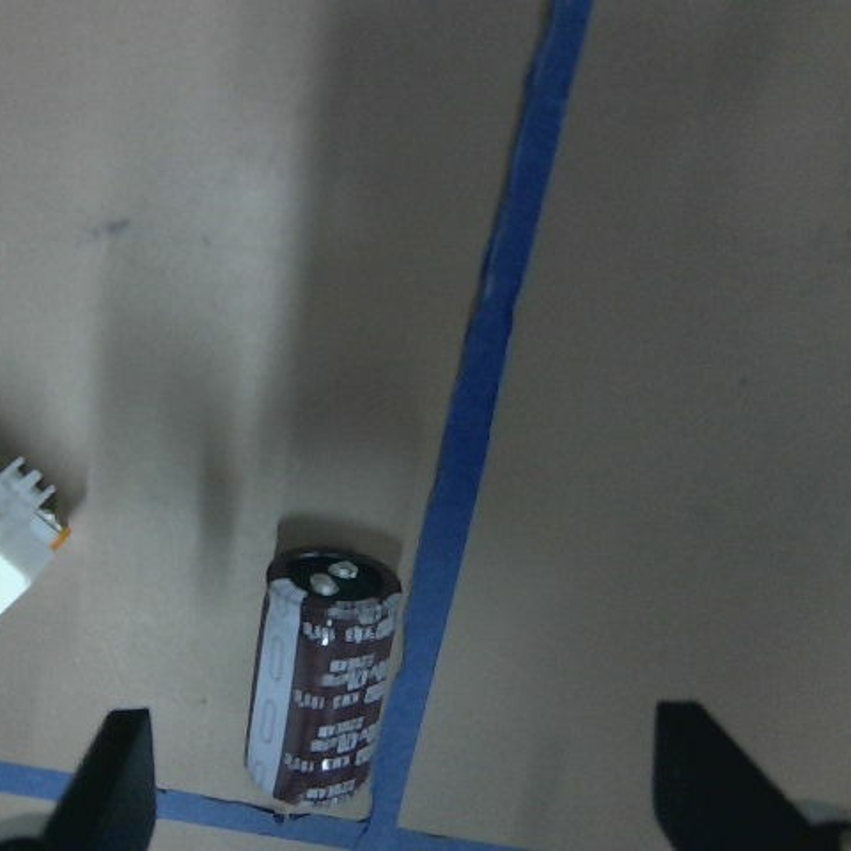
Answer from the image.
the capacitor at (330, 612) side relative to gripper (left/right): left
